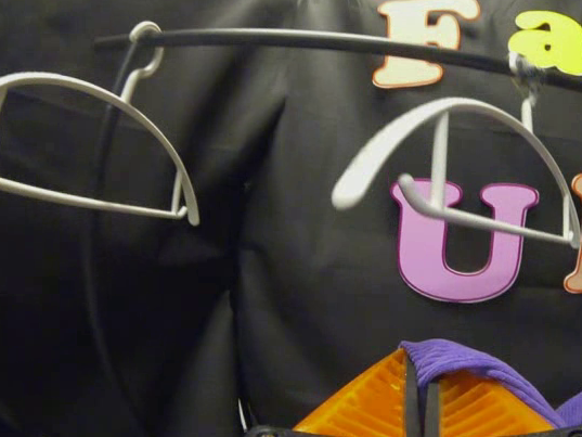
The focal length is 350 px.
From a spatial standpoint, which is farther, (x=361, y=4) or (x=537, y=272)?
(x=361, y=4)

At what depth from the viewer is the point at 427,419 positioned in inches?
3.23

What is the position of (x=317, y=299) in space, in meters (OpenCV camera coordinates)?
(0.045, 0.188, 0.700)

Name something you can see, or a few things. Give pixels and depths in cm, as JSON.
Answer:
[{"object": "black rail", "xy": [425, 50], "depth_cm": 24.3}]

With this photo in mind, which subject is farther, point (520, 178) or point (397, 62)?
point (397, 62)

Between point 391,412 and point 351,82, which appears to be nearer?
point 391,412

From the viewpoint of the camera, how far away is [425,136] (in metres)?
0.655

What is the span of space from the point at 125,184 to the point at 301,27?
2.243 feet

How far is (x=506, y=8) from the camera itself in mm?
626

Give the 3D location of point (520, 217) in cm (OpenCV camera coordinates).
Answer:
(43.2, 0.5, 55.5)

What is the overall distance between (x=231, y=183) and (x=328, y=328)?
1.250 ft

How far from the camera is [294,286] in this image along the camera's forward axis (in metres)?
0.717

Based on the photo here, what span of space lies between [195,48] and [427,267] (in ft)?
2.131

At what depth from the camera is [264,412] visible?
0.726m

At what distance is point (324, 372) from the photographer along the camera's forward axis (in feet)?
2.242

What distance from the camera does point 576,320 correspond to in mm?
499

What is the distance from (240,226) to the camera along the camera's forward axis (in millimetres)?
765

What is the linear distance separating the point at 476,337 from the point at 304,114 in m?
0.655
